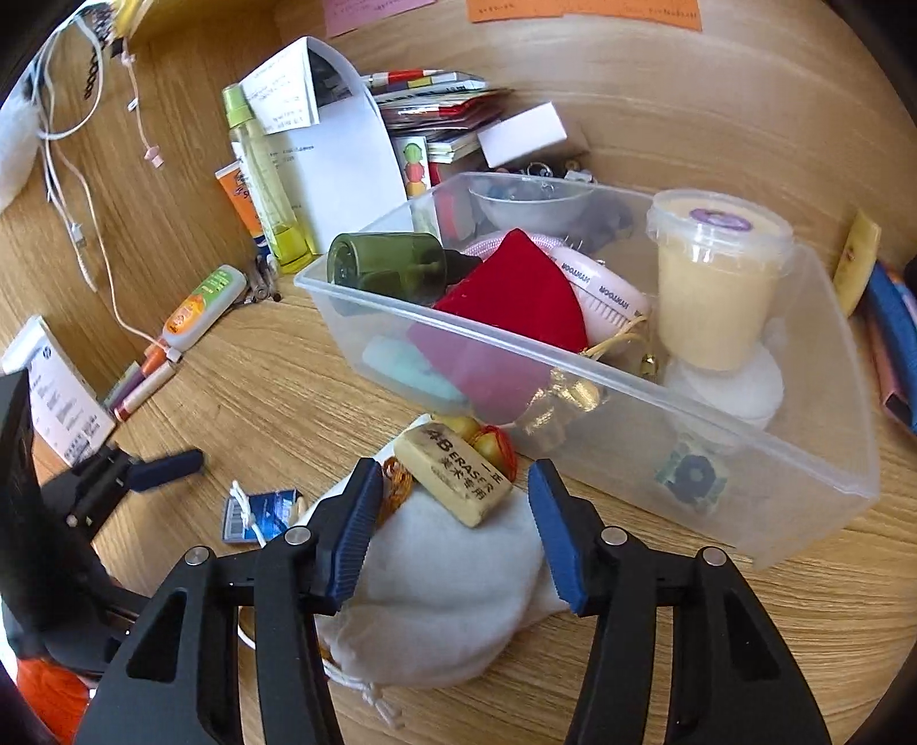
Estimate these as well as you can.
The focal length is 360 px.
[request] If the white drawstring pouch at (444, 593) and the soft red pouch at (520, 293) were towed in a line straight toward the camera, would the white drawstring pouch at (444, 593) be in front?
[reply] yes
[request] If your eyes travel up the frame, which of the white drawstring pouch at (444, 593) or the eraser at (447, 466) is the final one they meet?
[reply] the eraser
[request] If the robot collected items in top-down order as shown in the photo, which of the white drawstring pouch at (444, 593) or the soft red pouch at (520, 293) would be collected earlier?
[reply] the soft red pouch
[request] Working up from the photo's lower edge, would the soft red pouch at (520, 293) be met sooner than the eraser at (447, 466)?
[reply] no
